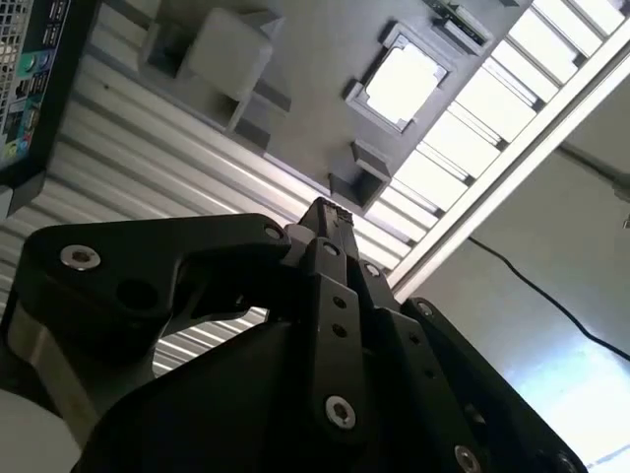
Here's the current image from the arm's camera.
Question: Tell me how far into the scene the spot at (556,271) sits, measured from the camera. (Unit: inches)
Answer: Approximately 55.1 in.

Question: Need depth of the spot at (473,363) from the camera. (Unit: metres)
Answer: It's about 0.100 m away.

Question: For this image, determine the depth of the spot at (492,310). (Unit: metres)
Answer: Its depth is about 1.587 m.

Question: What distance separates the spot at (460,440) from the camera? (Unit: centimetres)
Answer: Maybe 6.8 cm.

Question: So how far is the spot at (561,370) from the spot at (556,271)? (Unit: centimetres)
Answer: Close to 68.1 cm.

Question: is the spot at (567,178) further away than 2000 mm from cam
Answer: No

